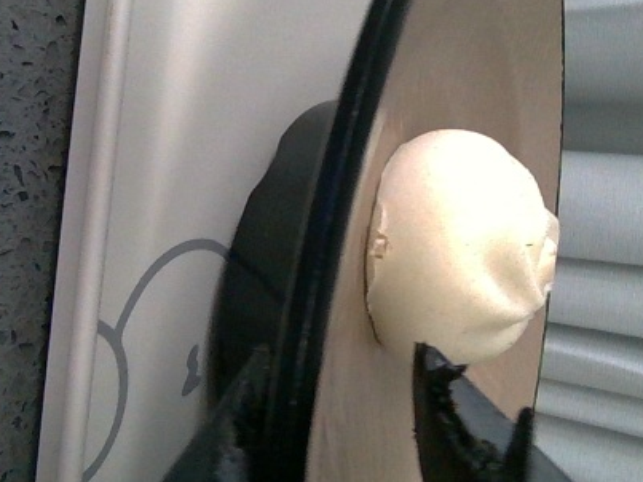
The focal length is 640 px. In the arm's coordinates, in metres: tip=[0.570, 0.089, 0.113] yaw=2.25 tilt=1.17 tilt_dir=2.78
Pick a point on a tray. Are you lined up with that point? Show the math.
Tray: at (179, 55)
Going straight down, the gripper lands at: (128, 335)
Gap right in the image ≈ 0.011 m
Gap up in the image ≈ 0.054 m
Image right, in the arm's axes = (cos(yaw), sin(yaw)) = (cos(2.25), sin(2.25)) = (-0.628, 0.778)
Image up, in the arm's axes = (-sin(yaw), cos(yaw)) = (-0.778, -0.628)
Move = gap right · image right + gap up · image up = 0.011 · (-0.628, 0.778) + 0.054 · (-0.778, -0.628) = (-0.049, -0.025) m
Goal = tip + move = (0.570, 0.089) + (-0.049, -0.025) = (0.521, 0.064) m
Length of the move = √((-0.049)² + (-0.025)²) = 0.055 m
Lined up (within 0.02 m)? 0.055 ≥ 0.02, so no
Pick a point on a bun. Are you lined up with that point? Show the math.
Bun: at (461, 243)
Going straight down, the gripper lands at: (128, 335)
Gap right in the image ≈ 0.044 m
Gap up in the image ≈ 0.017 m
Image right, in the arm's axes = (cos(yaw), sin(yaw)) = (cos(2.25), sin(2.25)) = (-0.628, 0.778)
Image up, in the arm's axes = (-sin(yaw), cos(yaw)) = (-0.778, -0.628)
Move = gap right · image right + gap up · image up = 0.044 · (-0.628, 0.778) + 0.017 · (-0.778, -0.628) = (-0.041, 0.024) m
Goal = tip + move = (0.570, 0.089) + (-0.041, 0.024) = (0.529, 0.113) m
Length of the move = √((-0.041)² + 0.024²) = 0.048 m
Lined up (within 0.02 m)? 0.048 ≥ 0.02, so no
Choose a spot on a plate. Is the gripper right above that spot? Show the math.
Plate: at (474, 23)
Going straight down, the gripper lands at: (128, 335)
Gap right in the image ≈ 0.074 m
Gap up in the image ≈ 0.071 m
Image right, in the arm's axes = (cos(yaw), sin(yaw)) = (cos(2.25), sin(2.25)) = (-0.628, 0.778)
Image up, in the arm's axes = (-sin(yaw), cos(yaw)) = (-0.778, -0.628)
Move = gap right · image right + gap up · image up = 0.074 · (-0.628, 0.778) + 0.071 · (-0.778, -0.628) = (-0.102, 0.013) m
Goal = tip + move = (0.570, 0.089) + (-0.102, 0.013) = (0.468, 0.102) m
Length of the move = √((-0.102)² + 0.013²) = 0.103 m
Lined up (within 0.02 m)? 0.103 ≥ 0.02, so no
